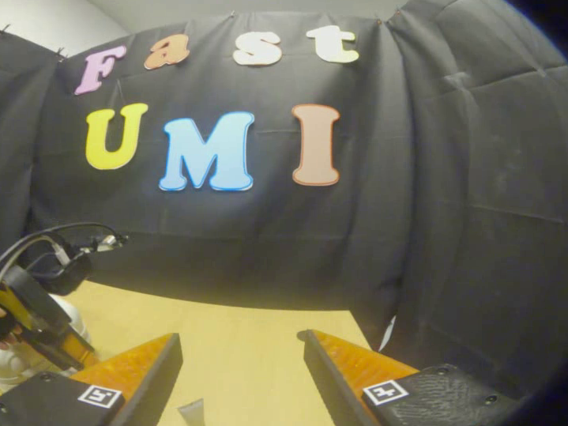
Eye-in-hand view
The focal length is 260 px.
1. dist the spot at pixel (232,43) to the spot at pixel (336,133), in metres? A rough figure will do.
About 0.62 metres.
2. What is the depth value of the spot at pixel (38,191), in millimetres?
830 millimetres or so.
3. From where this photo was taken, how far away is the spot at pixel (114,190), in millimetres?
I'd estimate 826 millimetres.
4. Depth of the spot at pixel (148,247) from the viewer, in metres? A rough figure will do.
Estimated at 0.82 metres.
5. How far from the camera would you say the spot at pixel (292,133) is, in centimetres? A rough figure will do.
Roughly 80 centimetres.
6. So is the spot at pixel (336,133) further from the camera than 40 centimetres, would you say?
Yes.
